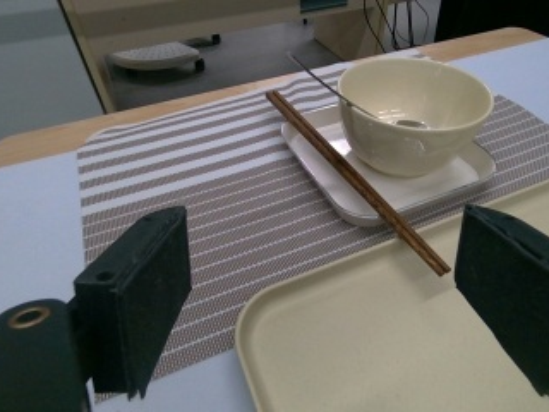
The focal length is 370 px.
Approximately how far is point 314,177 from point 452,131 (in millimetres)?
105

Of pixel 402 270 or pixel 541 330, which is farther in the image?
pixel 402 270

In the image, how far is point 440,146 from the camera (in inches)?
10.33

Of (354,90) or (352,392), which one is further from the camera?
(354,90)

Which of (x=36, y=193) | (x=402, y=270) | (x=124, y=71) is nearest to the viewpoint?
(x=402, y=270)

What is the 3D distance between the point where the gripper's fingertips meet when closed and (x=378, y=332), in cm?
13.3

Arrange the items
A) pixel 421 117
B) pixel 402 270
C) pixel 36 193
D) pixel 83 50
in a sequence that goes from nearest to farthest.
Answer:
pixel 402 270 < pixel 36 193 < pixel 421 117 < pixel 83 50

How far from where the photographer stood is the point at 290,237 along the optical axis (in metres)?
0.27

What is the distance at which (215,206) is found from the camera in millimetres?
300

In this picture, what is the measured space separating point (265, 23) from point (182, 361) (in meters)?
1.41

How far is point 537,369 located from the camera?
0.236ft

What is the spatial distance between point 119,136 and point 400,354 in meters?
0.32

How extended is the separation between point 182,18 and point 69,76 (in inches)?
16.56

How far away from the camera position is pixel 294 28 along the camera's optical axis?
2159mm

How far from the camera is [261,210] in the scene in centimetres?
29.5

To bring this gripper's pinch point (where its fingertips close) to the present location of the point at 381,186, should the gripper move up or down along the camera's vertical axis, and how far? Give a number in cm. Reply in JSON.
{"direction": "up", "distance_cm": 2.3}

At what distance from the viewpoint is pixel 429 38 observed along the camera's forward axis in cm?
184.3

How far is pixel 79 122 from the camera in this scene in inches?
17.27

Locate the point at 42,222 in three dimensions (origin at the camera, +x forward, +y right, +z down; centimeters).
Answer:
(29.4, -18.2, 1.3)

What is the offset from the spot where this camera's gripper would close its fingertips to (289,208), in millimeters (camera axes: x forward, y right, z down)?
(184, -2, -4)

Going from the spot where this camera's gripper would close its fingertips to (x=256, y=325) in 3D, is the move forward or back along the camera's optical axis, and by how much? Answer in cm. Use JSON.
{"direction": "forward", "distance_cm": 10.9}

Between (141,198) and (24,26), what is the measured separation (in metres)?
1.11

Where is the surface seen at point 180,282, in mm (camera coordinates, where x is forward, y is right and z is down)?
(90, -23, 18)

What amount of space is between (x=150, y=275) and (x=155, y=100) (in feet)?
5.47

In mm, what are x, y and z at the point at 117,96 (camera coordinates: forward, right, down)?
(1623, -681, -474)

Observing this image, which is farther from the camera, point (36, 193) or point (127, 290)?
point (36, 193)

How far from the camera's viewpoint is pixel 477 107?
290 mm
